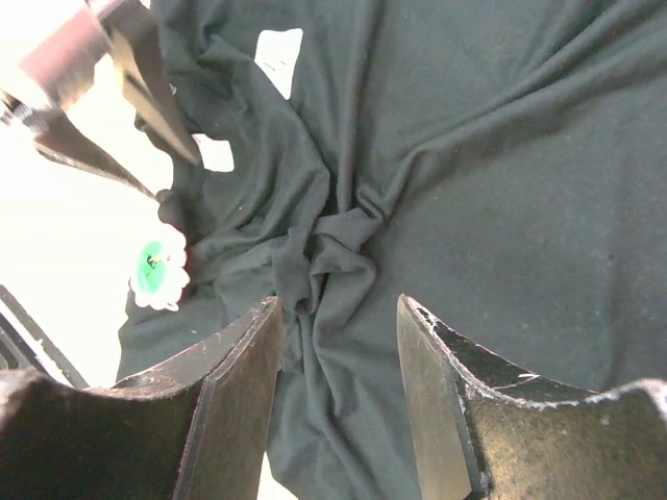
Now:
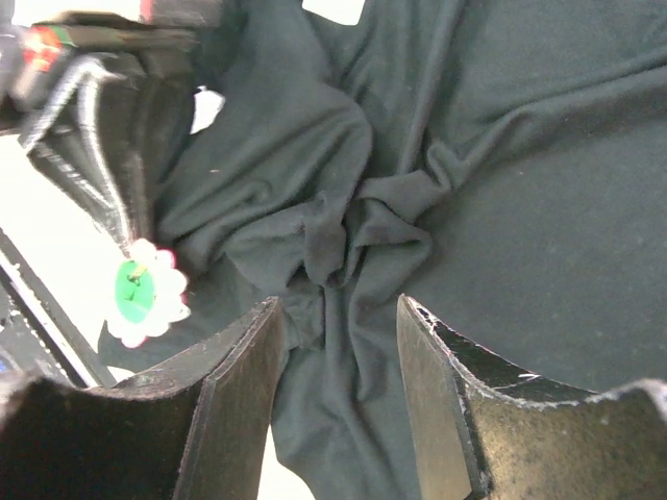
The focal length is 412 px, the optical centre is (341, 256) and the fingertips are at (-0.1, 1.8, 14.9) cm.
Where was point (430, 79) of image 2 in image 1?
[347, 134]
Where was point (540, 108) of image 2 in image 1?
[433, 145]
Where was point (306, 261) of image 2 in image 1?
[276, 290]
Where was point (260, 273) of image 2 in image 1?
[242, 304]
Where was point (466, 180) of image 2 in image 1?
[392, 211]
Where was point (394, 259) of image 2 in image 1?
[347, 287]
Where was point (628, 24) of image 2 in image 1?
[494, 68]
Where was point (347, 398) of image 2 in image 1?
[326, 415]
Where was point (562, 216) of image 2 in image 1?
[475, 229]
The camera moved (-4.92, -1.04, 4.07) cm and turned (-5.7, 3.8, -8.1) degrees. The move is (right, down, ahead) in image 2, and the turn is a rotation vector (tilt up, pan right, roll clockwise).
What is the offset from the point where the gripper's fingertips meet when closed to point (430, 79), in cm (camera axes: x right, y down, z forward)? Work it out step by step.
In image 1: (347, 134)
Lens distortion: small
Without the rotation = (347, 134) rotated by (5.7, -3.8, 8.1) degrees = (340, 88)
Disparity in x = 340 - 430 = -90 px
Pixels from centre = 340 - 341 = -1 px
Depth = (focal length · move right - pixels from centre · move ahead) / disparity = (412 · (-4.92) - (-1) · 4.07) / (-90) = (-2027.04 - (-4.07)) / (-90) = -2022.97 / (-90) = 22.5 cm
Right of the camera = (x - centre x) · depth / focal length = (430 - 341) · 22.5 / 412 = 4.9 cm
Down from the camera = (y - centre y) · depth / focal length = (79 - 256) · 22.5 / 412 = -9.7 cm
Offset = (right, down, depth) - fingertips = (4.9, -9.7, 22.5) - (-0.1, 1.8, 14.9) = (5.0, -11.5, 7.6) cm
Between the fingers? no
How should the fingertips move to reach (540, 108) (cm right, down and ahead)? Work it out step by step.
In image 1: (433, 145)
Lens distortion: small
Without the rotation = (433, 145) rotated by (5.7, -3.8, 8.1) degrees = (425, 114)
Disparity in x = 425 - 540 = -115 px
Pixels from centre = 425 - 341 = 84 px
Depth = (focal length · move right - pixels from centre · move ahead) / disparity = (412 · (-4.92) - 84 · 4.07) / (-115) = (-2027.04 - 341.88) / (-115) = -2368.92 / (-115) = 20.6 cm
Right of the camera ≈ 10.1 cm
Down from the camera ≈ -7.5 cm
Offset = (right, down, depth) - fingertips = (10.1, -7.5, 20.6) - (-0.1, 1.8, 14.9) = (10.2, -9.3, 5.7) cm
Between the fingers? no
